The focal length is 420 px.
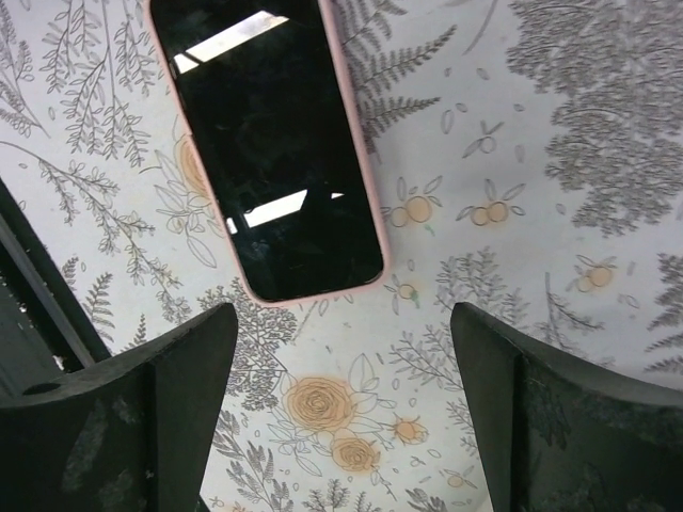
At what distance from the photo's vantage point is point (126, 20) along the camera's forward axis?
182 millimetres

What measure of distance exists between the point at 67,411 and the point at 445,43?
179 mm

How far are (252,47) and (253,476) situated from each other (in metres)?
0.25

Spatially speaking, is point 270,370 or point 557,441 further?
point 270,370

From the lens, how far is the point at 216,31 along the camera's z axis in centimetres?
16.9

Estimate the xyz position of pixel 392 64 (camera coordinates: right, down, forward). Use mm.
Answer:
(20, -84, 178)

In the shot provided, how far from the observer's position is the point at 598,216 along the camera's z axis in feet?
0.63

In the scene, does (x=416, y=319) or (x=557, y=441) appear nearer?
(x=557, y=441)

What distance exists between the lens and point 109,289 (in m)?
0.23

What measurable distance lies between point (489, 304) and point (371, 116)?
0.11 metres

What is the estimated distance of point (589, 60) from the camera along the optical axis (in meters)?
0.17

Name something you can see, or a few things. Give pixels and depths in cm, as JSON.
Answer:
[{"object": "pink case", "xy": [378, 224], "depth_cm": 19.1}]

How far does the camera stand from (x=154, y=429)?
0.09 metres

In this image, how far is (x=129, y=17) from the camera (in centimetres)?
18.1

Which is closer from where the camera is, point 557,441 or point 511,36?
point 557,441

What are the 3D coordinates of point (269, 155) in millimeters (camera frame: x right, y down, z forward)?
(-34, -47, 185)

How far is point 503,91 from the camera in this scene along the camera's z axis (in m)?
0.18
